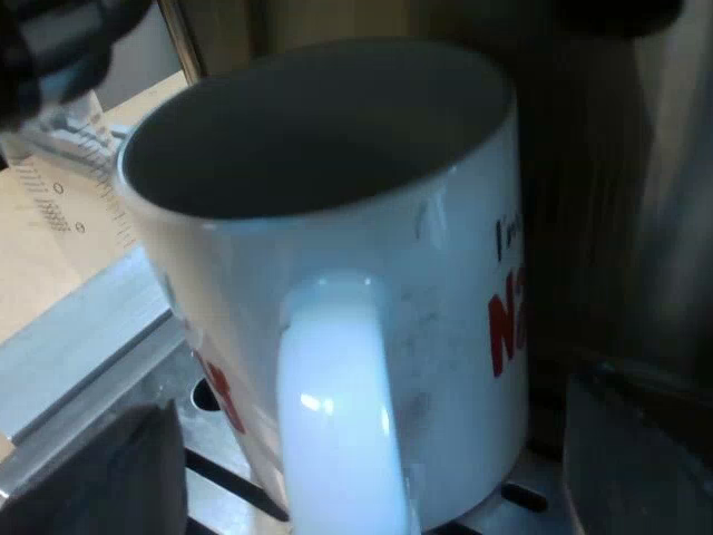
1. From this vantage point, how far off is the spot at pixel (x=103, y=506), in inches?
3.1
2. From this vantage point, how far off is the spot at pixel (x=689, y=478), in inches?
3.2
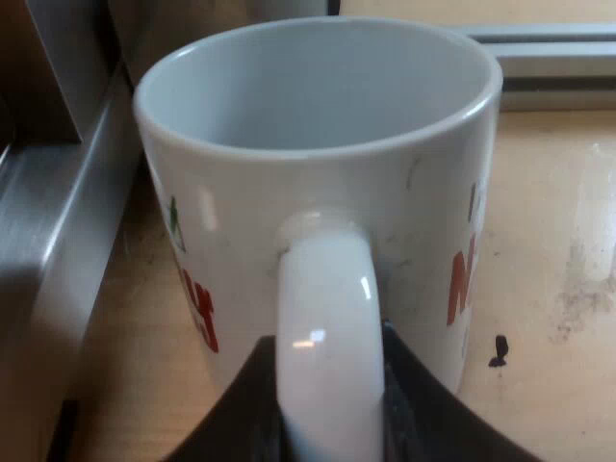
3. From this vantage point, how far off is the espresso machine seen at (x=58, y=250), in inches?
6.7
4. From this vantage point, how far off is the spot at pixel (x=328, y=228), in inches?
4.4
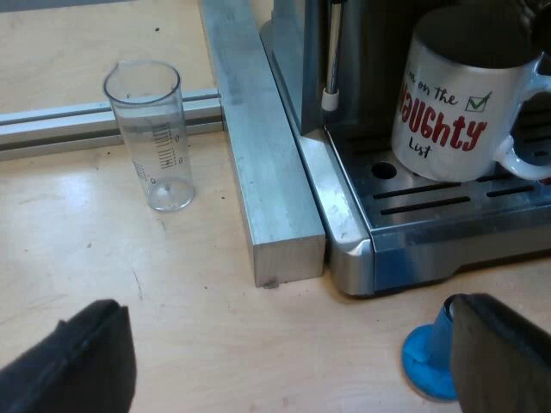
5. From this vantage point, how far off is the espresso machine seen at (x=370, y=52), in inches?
14.7
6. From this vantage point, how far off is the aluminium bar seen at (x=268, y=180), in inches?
15.2
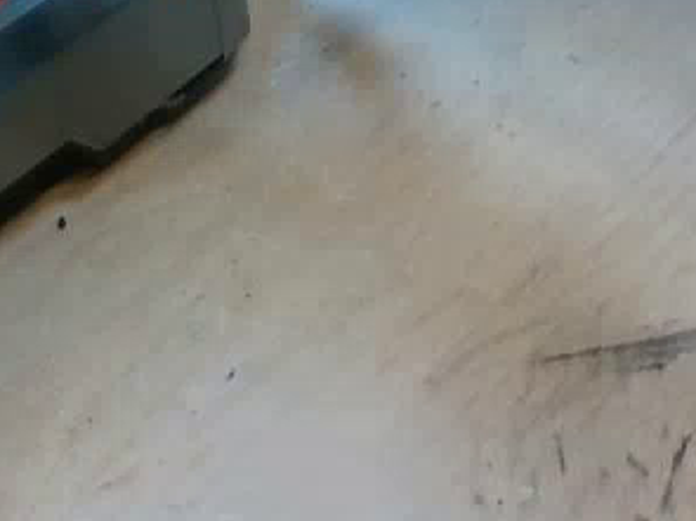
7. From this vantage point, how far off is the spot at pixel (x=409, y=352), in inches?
14.4
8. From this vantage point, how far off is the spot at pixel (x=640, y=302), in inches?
15.4
